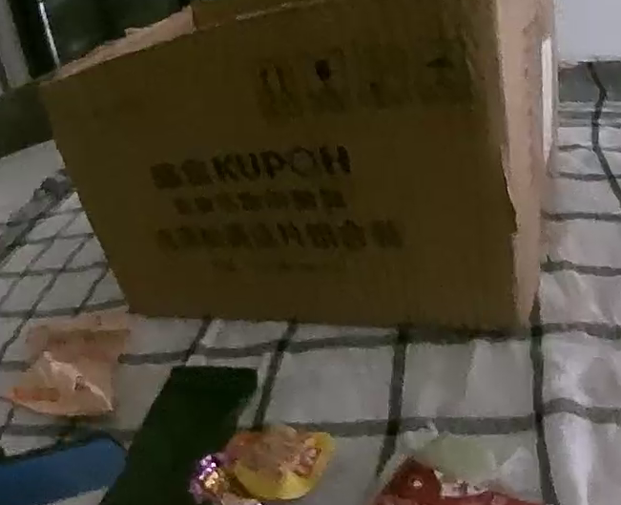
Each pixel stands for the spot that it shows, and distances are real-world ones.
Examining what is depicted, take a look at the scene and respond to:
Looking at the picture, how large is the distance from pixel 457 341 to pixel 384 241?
56mm

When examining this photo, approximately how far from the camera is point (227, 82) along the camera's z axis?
0.225 metres

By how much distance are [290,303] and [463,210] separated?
0.346 ft

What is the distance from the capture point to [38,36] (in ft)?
6.332

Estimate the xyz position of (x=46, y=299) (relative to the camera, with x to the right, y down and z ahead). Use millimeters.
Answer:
(-206, 25, 422)

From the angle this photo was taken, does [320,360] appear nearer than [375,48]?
No

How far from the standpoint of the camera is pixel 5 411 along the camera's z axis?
31.7 cm

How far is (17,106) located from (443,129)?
1075 mm

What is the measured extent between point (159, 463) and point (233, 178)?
0.399 feet

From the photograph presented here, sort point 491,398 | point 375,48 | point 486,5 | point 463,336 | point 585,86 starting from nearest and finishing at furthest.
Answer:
point 486,5, point 375,48, point 491,398, point 463,336, point 585,86

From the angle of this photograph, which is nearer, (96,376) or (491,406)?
(491,406)

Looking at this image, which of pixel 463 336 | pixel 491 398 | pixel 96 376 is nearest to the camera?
pixel 491 398

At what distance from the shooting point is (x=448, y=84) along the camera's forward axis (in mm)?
189

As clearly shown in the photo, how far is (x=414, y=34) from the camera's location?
0.605 feet

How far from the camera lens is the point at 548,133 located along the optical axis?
0.267 meters

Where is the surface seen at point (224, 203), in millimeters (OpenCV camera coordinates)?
(-39, -22, 264)

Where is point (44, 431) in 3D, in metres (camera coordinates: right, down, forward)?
(-0.151, 0.085, 0.288)

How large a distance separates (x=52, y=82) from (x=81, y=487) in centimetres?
19.0

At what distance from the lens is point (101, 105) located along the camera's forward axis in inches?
10.25

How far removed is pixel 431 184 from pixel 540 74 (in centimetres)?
7.6

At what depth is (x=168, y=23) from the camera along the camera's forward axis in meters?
0.361

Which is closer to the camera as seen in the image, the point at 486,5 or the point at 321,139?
the point at 486,5

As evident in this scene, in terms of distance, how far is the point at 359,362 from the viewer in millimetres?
259
